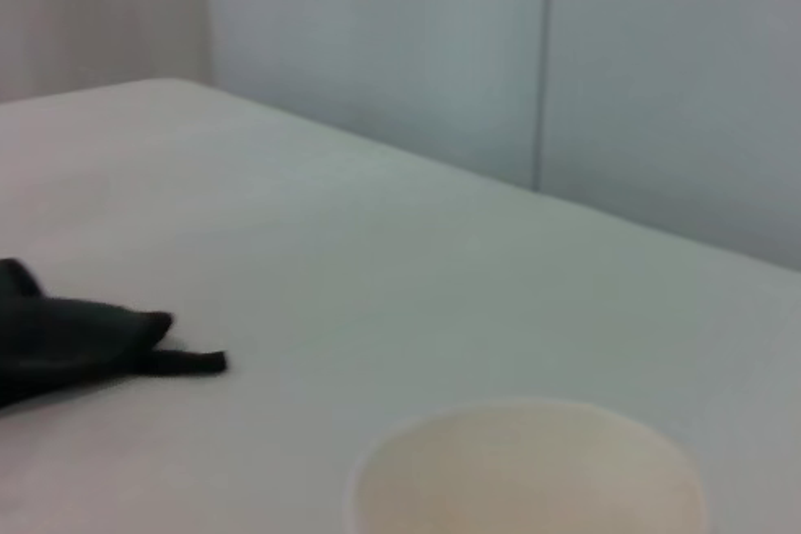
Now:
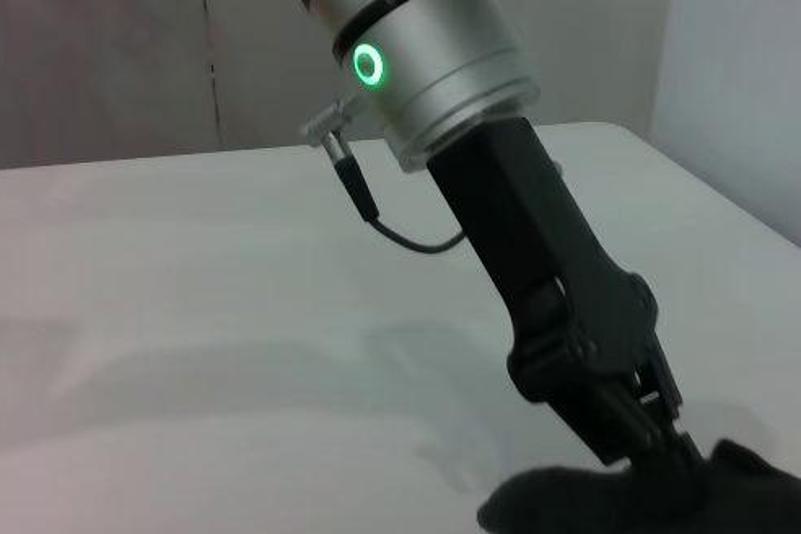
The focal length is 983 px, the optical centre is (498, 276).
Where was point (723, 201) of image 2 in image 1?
[296, 122]
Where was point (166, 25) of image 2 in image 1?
out of view
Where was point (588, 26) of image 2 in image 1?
[136, 22]
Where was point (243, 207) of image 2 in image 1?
out of view
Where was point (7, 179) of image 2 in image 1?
out of view
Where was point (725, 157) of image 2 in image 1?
[292, 90]
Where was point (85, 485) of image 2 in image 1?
out of view
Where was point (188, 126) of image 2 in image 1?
out of view
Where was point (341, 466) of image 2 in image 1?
out of view
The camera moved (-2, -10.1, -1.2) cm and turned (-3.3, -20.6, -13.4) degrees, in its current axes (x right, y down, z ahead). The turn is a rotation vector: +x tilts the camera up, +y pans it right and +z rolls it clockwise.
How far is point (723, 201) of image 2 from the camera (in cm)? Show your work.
In image 1: (296, 122)
Lens distortion: small
Corrected for the turn = (296, 122) rotated by (3.3, 20.6, 13.4) degrees = (699, 62)
Parallax in y = 62 - 201 = -139 px
Pixels from centre = 62 - 276 = -214 px
Depth = (focal length · move down - pixels from centre · move ahead) / parallax = (983 · (-10.1) - (-214) · (-1.2)) / (-139) = (-9928.3 - 256.8) / (-139) = -10185.1 / (-139) = 73.3 cm
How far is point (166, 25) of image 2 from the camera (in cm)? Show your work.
In image 1: out of view, so can't triangulate
Depth by eye ≈ 174.9 cm
